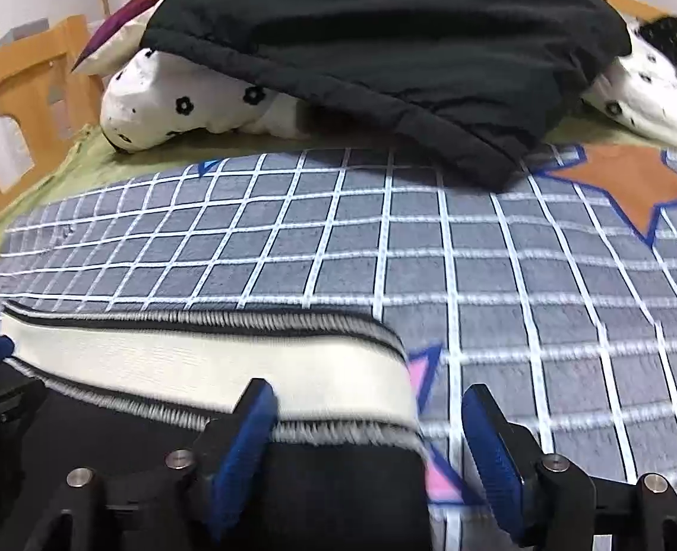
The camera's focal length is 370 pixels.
### need distance the point at (x=274, y=457) to the point at (x=325, y=151)
In cm, please. A rough figure will do. Answer in JSON.
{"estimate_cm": 31}

### distance camera the point at (x=497, y=500)
In cm, please. A rough figure will do. Answer in JSON.
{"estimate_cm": 7}

### When you look at this photo, can you tell me which of the two, the point at (x=325, y=151) or the point at (x=274, y=457), is positioned farther away from the camera that took it? Answer in JSON.
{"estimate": "point at (x=325, y=151)"}

### Relative to the point at (x=173, y=327), how far back does the point at (x=176, y=163) sit? In cm, please. A rough figure will do. Answer in JSON.
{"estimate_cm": 33}

